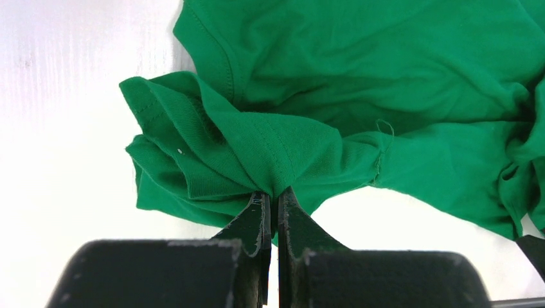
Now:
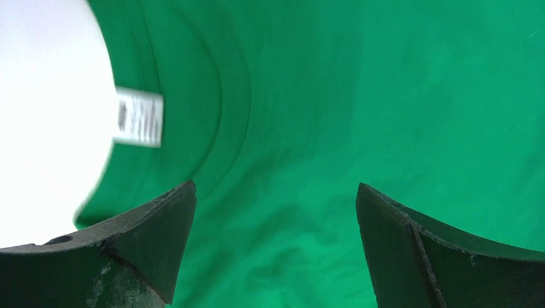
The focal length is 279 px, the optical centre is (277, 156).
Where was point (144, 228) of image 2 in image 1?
on the gripper
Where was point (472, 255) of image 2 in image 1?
on the gripper
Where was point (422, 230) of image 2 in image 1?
on the gripper
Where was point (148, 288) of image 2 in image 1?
on the gripper
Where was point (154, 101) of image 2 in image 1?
out of view
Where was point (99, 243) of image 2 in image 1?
on the gripper
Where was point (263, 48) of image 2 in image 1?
out of view
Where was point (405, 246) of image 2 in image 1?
on the gripper
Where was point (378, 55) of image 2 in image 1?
out of view
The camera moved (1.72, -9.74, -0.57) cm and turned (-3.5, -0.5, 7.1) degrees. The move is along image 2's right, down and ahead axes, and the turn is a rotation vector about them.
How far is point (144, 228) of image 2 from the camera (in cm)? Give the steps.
Match in image 1: it moves with the camera, so can't triangulate
Depth ≈ 9.0 cm
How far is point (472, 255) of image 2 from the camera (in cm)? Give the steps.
Match in image 1: it moves with the camera, so can't triangulate
Depth ≈ 6.2 cm
